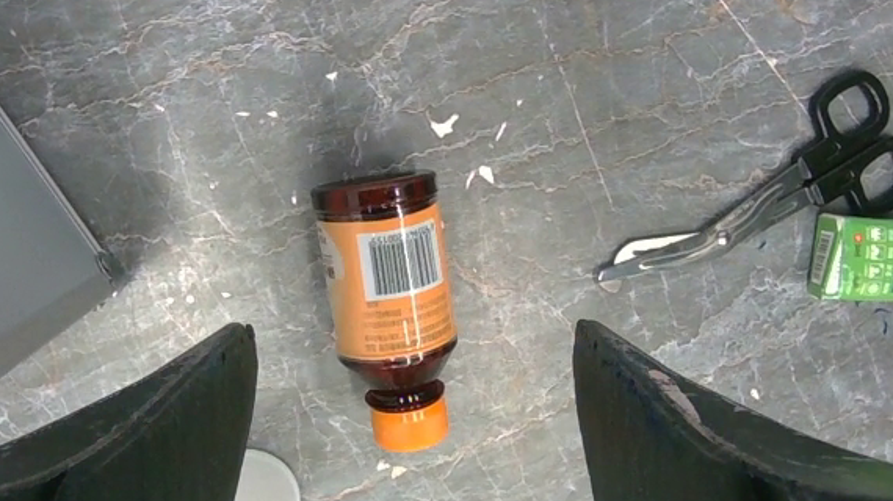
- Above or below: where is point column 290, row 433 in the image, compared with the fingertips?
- Below
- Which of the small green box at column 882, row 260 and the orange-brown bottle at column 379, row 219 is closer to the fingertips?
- The orange-brown bottle
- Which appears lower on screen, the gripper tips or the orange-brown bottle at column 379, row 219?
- The gripper tips
